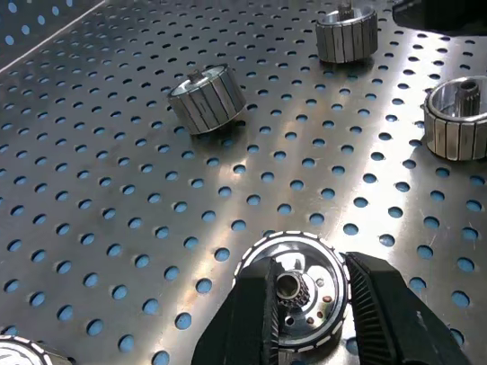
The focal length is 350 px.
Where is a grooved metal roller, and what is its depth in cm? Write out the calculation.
Location: (346, 33)
Edges: (316, 35), (377, 28)
Apparent size = √((377 − 316)² + (35 − 28)²) = 61 px
True size ≈ 3.6 cm
Distance from the camera = focal length × true size ÷ apparent size = 350 × 3.6 ÷ 61 = 20.7 cm
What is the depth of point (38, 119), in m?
0.213
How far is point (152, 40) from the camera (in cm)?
26.0
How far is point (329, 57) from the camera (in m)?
0.215
